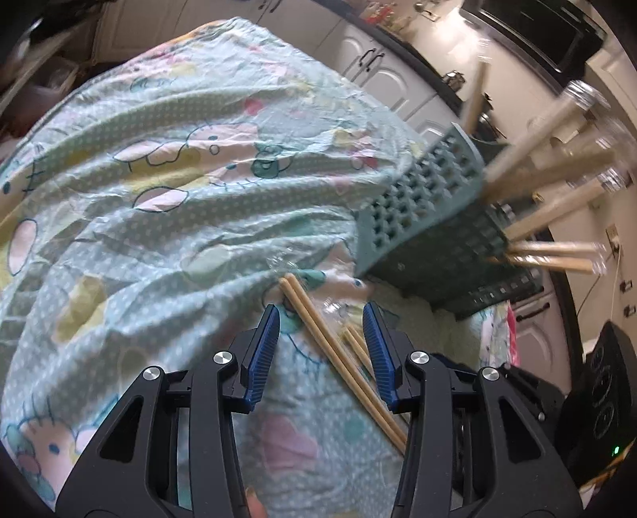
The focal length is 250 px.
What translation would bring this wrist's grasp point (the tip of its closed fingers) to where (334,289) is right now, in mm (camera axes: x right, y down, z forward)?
(11, -11, 33)

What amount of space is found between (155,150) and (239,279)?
104mm

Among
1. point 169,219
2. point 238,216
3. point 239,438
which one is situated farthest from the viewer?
point 238,216

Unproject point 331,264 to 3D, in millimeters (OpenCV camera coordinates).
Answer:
(9, 7, 172)

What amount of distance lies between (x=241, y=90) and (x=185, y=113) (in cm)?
7.0

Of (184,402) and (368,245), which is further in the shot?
(368,245)

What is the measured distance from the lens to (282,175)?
18.5 centimetres

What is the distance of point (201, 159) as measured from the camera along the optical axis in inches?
5.73

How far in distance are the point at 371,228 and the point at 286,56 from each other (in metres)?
0.363

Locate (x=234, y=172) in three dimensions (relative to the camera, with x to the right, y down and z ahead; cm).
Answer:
(-5.9, -5.7, 15.9)

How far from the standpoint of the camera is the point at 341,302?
16.3 centimetres

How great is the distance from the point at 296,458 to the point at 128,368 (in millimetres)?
95

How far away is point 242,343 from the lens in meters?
0.086

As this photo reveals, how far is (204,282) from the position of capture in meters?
0.116

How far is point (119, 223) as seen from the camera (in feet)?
0.323

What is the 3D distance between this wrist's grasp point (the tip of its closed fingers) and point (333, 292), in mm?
34

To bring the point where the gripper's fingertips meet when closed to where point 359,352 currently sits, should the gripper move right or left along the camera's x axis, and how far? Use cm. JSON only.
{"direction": "right", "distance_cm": 2.7}

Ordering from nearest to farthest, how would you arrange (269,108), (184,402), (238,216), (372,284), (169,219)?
(184,402), (169,219), (238,216), (372,284), (269,108)

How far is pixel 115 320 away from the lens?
0.078 metres

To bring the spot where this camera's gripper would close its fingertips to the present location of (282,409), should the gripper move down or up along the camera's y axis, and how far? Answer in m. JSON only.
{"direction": "down", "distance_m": 0.046}

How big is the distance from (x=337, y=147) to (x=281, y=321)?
0.197 m

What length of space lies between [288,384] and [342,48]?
142.4cm

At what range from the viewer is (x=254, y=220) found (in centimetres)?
15.3

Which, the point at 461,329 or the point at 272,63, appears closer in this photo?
the point at 461,329

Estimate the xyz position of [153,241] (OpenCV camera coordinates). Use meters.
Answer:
(-0.088, -0.007, 0.110)

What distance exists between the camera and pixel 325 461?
0.103 meters

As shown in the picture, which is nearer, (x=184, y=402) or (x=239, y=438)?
(x=184, y=402)
